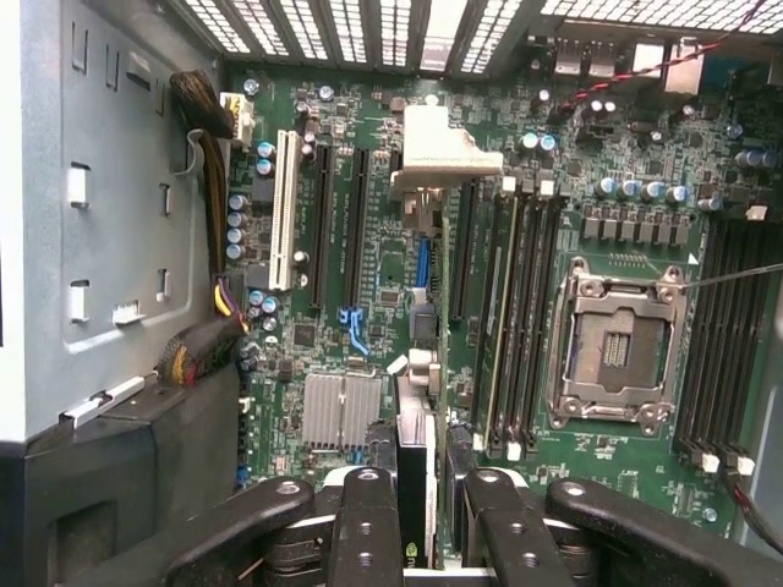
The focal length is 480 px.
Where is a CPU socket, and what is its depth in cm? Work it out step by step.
Position in the image: (618, 324)
Endpoints: (609, 420), (623, 277)
Size in the image = sqrt((623 - 609)^2 + (420 - 277)^2) = 144 px
Physical size: about 8.4 cm
Distance = focal length * physical size / size in the image = 480 * 8.4 / 144 = 28.0 cm
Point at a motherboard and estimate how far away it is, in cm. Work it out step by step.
Position in the image: (529, 294)
Endpoints: (241, 284), (773, 300)
Size in the image = sqrt((773 - 241)^2 + (300 - 284)^2) = 532 px
Physical size: about 31.0 cm
Distance = focal length * physical size / size in the image = 480 * 31.0 / 532 = 28.0 cm
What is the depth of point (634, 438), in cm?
29.0
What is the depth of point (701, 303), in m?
0.276
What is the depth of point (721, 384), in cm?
28.0
